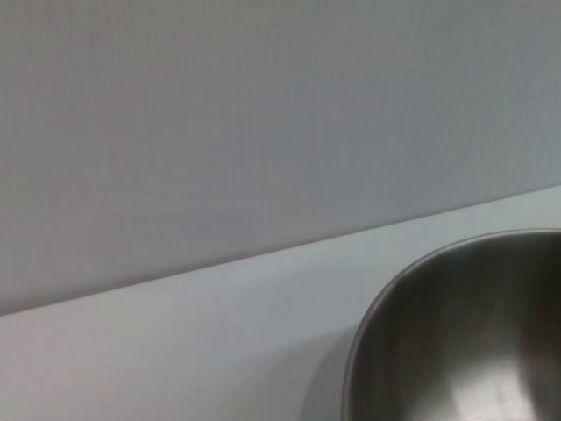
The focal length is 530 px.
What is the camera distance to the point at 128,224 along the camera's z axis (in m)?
0.368

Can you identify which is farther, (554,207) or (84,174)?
(554,207)

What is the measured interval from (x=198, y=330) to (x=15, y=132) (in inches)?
6.70

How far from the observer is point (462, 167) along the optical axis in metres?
0.422

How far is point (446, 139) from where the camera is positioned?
40.0 cm

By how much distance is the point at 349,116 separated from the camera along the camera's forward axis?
36.4 centimetres

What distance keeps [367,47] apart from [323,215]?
133mm

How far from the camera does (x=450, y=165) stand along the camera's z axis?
0.417 m

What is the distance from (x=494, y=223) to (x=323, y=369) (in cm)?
19.3

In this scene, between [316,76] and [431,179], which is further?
[431,179]

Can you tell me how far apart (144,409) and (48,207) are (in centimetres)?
13.9

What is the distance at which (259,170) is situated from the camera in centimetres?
37.1

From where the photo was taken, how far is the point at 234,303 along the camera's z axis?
1.268 feet

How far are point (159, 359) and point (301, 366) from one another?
0.306 ft

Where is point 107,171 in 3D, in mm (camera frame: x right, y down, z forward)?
(-105, -26, 336)

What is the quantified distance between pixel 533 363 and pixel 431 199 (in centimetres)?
15.8

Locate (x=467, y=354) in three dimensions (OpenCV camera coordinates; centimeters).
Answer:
(11.3, 8.3, 31.4)

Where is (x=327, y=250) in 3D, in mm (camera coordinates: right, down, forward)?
(42, 30, 425)

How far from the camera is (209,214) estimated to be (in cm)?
38.3

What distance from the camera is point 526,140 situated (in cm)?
42.1
